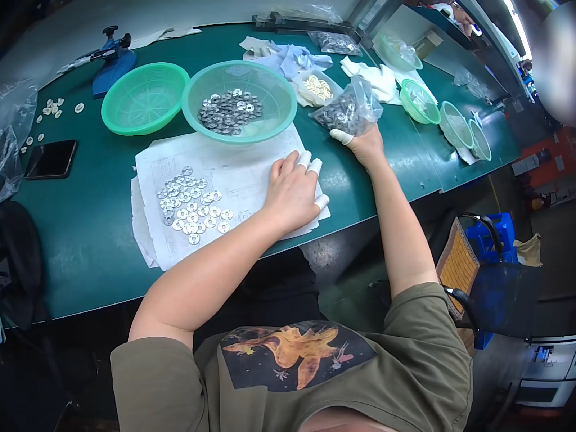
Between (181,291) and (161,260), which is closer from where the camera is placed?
(181,291)

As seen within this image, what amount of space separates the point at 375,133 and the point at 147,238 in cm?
43.6

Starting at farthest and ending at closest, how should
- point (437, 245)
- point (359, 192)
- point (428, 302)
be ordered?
point (437, 245) → point (359, 192) → point (428, 302)

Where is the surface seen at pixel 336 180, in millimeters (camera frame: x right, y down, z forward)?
(92, -67, 407)

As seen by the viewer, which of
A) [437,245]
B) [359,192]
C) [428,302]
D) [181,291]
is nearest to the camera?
[181,291]

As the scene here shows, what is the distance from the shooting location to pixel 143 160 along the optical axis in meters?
0.300

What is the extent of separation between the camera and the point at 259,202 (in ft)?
1.144

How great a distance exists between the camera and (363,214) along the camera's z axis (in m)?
0.400

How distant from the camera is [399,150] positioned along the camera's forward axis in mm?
479

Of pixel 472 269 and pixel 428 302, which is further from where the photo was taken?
pixel 472 269

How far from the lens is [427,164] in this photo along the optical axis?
0.503m

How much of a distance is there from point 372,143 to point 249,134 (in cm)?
22.8

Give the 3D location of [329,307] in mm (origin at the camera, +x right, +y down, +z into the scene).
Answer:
(227, 494, 1112)

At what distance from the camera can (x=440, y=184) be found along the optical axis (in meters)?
0.505

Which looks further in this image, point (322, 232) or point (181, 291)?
point (322, 232)

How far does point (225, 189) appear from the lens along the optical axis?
1.104ft

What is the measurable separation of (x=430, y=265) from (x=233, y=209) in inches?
13.49

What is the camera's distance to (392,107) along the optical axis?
1.681 ft

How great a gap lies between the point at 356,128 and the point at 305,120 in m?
0.105

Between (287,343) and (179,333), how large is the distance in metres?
0.161

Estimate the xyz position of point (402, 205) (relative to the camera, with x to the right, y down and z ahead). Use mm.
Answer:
(201, -19, 352)

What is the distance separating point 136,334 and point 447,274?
45.70 inches

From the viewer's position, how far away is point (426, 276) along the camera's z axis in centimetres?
31.0
